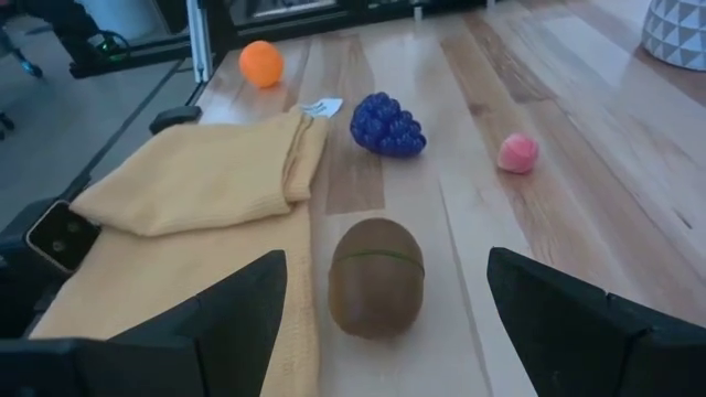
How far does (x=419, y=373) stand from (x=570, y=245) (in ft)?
0.401

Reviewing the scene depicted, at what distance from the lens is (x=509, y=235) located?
0.232 metres

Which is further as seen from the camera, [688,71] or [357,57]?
[357,57]

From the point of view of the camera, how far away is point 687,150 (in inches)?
10.15

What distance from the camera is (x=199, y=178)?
30.4 centimetres

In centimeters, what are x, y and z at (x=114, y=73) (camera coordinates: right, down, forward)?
(-41.8, -22.3, 61.9)

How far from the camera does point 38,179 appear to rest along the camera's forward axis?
2.201 meters

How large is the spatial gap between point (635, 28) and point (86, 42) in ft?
2.563

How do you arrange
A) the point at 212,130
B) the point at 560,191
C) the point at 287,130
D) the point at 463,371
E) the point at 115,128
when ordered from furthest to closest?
the point at 115,128, the point at 212,130, the point at 287,130, the point at 560,191, the point at 463,371

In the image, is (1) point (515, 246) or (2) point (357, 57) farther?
(2) point (357, 57)

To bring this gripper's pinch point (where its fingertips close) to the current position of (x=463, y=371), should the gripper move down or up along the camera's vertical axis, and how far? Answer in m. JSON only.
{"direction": "down", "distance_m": 0.066}

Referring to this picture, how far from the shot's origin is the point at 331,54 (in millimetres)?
499

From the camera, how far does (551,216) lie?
236 millimetres

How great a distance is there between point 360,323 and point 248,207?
13.1cm

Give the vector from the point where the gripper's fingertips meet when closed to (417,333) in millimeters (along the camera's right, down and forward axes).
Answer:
(24, 54, 86)

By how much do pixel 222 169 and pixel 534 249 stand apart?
0.806 ft

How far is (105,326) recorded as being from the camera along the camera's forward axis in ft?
0.734

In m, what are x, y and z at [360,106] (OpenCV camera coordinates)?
(0.005, -0.078, 0.294)

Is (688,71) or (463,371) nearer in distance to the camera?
(463,371)

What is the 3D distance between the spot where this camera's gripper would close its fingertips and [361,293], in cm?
7.2

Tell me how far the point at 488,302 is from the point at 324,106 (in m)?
0.271

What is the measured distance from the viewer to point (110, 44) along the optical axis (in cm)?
61.8

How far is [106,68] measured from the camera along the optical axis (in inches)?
24.16

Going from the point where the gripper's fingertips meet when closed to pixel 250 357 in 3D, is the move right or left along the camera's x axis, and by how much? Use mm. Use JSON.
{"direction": "left", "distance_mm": 33}

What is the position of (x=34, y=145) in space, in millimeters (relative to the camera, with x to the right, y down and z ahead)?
(-2300, -406, 2561)

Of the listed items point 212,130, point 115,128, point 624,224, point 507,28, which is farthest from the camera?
point 115,128

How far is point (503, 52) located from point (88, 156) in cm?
267.2
